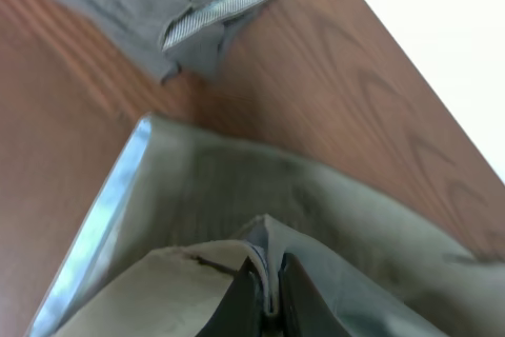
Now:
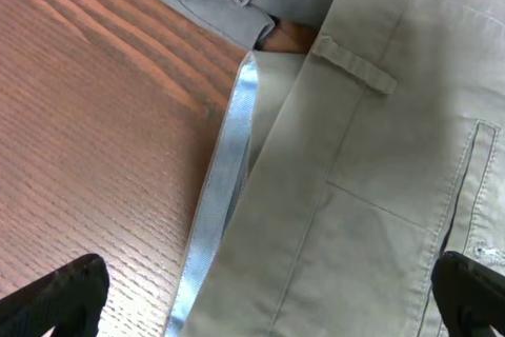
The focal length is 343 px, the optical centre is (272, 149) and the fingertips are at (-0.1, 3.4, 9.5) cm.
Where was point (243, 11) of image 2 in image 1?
[161, 55]
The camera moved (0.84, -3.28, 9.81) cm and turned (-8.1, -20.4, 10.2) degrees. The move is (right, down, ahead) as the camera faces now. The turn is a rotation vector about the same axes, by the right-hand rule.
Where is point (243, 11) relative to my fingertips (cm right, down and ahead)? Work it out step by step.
Match in image 1: (161, 55)
Lens distortion: small, but the shift is too small to rely on once the turn is undone
Depth ≈ 16.5 cm
Right of the camera = (x - centre x) * depth / focal length = (243 - 272) * 16.5 / 343 = -1.4 cm
Down from the camera = (y - centre y) * depth / focal length = (11 - 149) * 16.5 / 343 = -6.6 cm
From the fingertips = (right, down, depth) - fingertips = (-1.4, -6.6, 16.5) - (-0.1, 3.4, 9.5) = (-1.3, -10.0, 7.0) cm
Between the fingers? no
